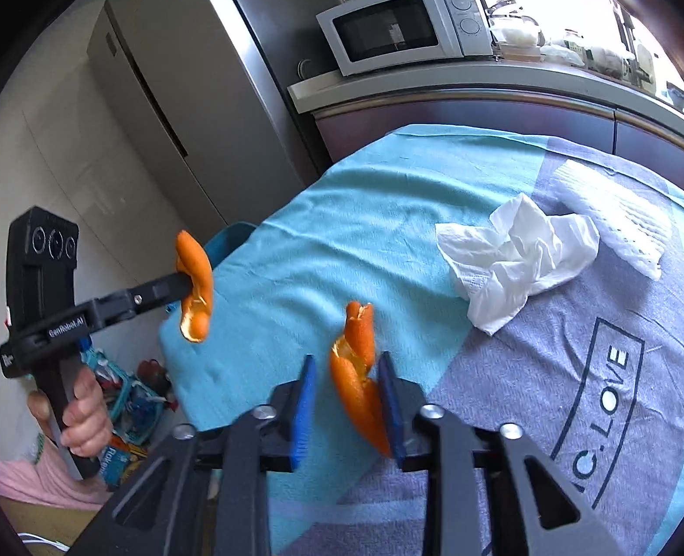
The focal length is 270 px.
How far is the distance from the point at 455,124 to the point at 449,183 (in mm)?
385

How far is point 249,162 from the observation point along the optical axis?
28.53 inches

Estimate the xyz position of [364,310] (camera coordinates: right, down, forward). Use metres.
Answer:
(0.012, 0.017, 0.142)

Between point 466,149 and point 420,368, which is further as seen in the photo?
point 466,149

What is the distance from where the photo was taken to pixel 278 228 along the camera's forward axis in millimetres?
263

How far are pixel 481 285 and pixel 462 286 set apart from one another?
1.2cm

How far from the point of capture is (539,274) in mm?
115

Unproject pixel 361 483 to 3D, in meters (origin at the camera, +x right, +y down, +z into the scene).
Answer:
(0.009, 0.091, 0.093)

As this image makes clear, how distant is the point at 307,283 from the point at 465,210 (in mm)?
134

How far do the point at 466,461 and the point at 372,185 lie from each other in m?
0.251

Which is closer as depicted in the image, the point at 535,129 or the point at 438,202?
the point at 438,202

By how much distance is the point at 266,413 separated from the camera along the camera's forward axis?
76 mm

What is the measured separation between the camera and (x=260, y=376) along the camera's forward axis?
0.154m

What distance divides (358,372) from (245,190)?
0.869 meters

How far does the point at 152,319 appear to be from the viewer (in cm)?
118.0

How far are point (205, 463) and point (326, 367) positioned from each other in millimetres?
89

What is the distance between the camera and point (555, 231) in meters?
0.127

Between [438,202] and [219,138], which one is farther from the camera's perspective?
[219,138]

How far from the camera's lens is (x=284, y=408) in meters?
0.081

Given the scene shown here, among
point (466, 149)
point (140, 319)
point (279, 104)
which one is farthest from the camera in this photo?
point (140, 319)

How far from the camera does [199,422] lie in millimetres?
142

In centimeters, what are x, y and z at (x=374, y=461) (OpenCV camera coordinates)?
(1.4, 8.2, 9.9)

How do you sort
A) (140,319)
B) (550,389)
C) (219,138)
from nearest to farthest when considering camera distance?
(550,389) < (219,138) < (140,319)
